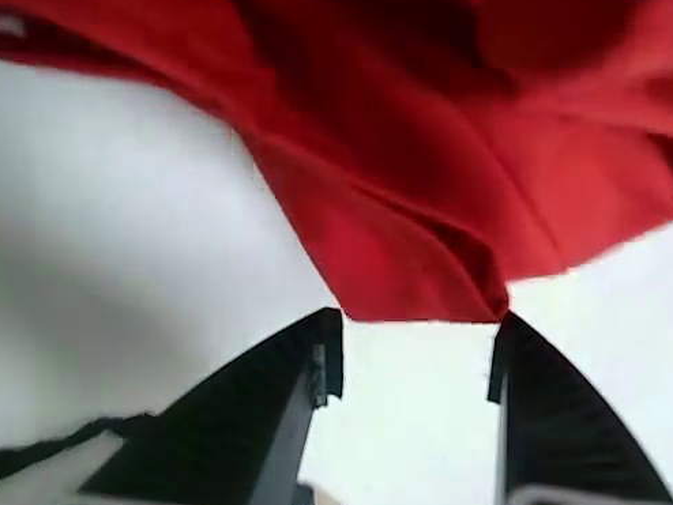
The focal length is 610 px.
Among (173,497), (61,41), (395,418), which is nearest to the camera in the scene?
(173,497)

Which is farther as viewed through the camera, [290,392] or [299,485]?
[299,485]

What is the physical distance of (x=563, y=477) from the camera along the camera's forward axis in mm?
80

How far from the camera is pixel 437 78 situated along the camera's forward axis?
122 mm

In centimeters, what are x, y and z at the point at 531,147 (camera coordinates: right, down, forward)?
(3.9, -2.1, 12.1)

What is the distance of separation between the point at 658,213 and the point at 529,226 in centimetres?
2.6

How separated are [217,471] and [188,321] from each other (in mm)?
80

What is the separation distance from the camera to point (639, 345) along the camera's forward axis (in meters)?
0.15

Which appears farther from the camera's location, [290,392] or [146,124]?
[146,124]

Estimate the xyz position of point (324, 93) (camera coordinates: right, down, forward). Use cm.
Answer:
(-0.2, -3.3, 12.7)

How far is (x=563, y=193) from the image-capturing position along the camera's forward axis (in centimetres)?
12.5

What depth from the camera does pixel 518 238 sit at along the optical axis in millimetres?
126

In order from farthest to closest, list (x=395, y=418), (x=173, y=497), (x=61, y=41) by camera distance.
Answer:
(x=395, y=418) > (x=61, y=41) > (x=173, y=497)

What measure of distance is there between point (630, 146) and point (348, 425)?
0.10 meters

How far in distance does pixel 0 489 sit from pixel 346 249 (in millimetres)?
136

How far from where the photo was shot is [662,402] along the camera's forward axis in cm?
15.6

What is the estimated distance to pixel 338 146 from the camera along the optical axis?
126mm

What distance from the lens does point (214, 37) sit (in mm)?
127

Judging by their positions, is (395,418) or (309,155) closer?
(309,155)

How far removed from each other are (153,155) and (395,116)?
0.06 metres

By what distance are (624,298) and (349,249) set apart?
6.8 centimetres

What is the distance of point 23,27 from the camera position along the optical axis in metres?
0.13

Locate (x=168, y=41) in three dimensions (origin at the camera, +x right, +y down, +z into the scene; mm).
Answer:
(-34, -43, 126)
